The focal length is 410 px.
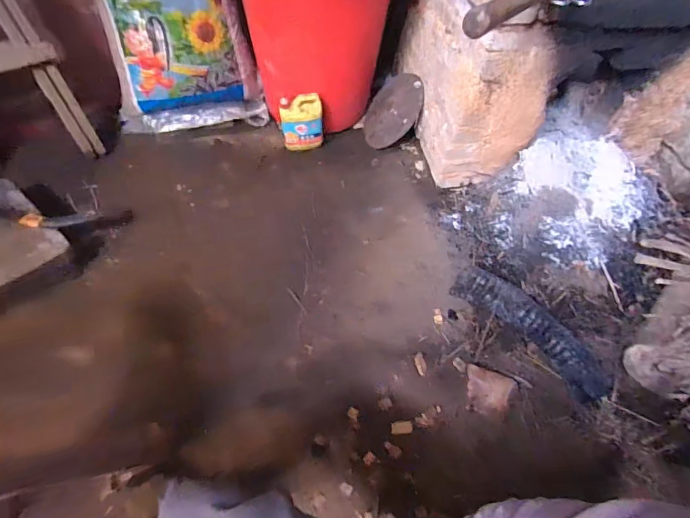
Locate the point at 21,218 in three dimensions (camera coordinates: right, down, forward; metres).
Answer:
(-0.923, -0.116, 1.164)

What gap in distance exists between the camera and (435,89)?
1.346 meters

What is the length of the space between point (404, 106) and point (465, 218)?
1.594 feet

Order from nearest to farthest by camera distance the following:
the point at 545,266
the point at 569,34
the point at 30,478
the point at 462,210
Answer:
1. the point at 30,478
2. the point at 569,34
3. the point at 545,266
4. the point at 462,210

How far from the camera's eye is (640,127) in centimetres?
134.7

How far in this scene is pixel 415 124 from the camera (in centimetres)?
150.2

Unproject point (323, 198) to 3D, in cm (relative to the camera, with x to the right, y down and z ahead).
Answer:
(-7.7, -21.6, 144.9)

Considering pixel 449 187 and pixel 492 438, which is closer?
pixel 492 438

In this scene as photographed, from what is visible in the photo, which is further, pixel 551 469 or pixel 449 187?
pixel 449 187

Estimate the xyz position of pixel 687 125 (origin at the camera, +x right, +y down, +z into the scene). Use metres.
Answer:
(1.088, -0.425, 1.295)

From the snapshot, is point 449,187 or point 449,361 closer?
point 449,361

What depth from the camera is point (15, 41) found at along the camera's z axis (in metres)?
1.212

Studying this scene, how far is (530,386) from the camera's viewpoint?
105.1 cm

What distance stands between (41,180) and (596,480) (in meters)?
1.867

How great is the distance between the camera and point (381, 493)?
0.904m

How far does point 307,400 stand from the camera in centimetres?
101.5

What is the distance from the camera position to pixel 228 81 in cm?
150.2

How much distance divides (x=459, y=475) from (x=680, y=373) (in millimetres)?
551

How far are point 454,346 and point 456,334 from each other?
3.3cm

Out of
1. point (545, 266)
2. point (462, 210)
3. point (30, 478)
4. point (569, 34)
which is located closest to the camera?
point (30, 478)

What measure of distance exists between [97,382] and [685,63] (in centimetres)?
184.3

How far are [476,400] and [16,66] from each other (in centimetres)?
167.2

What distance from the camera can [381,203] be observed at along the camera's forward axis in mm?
1460
